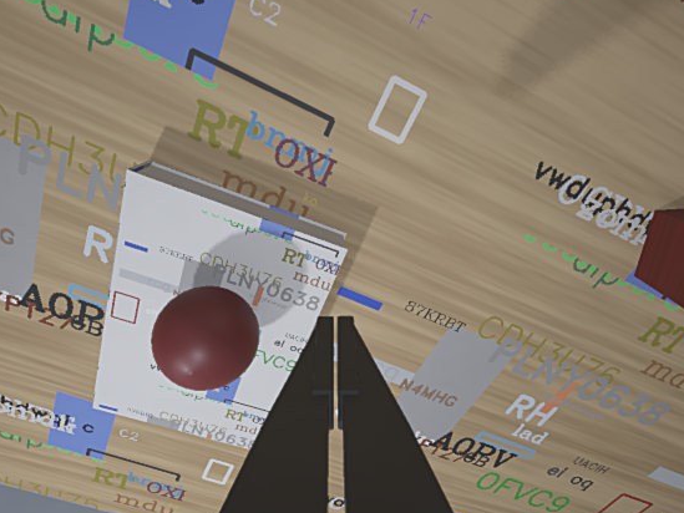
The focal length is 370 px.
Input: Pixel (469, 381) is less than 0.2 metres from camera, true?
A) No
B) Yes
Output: A
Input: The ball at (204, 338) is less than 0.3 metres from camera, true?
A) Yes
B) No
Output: A
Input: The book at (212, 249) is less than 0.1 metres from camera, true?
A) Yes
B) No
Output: B
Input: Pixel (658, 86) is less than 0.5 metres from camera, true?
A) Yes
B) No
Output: A
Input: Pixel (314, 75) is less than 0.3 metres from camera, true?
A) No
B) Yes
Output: B
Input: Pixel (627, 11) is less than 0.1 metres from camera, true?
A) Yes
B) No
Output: B
